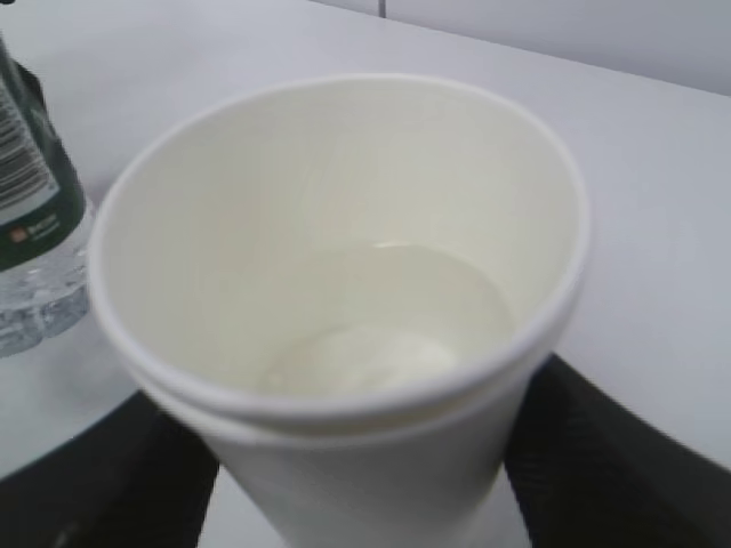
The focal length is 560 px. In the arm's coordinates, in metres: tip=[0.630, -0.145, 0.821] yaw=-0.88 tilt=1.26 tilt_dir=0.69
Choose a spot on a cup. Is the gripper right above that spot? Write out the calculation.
Cup: at (343, 287)
Where the gripper would land: (364, 495)
Error right in the image ≈ -0.005 m
Error up in the image ≈ 0.019 m
Image right, in the arm's axes = (cos(yaw), sin(yaw)) = (cos(-0.88), sin(-0.88)) = (0.637, -0.771)
Image up, in the arm's axes = (-sin(yaw), cos(yaw)) = (0.771, 0.637)
Move = error right × image right + error up × image up = -0.005 × (0.637, -0.771) + 0.019 × (0.771, 0.637) = (0.011, 0.016) m
Target = tip + move = (0.630, -0.145) + (0.011, 0.016) = (0.641, -0.129) m
Length of the move = √(0.011² + 0.016²) = 0.019 m
Lined up (within 0.02 m)? 0.019 < 0.02, so yes
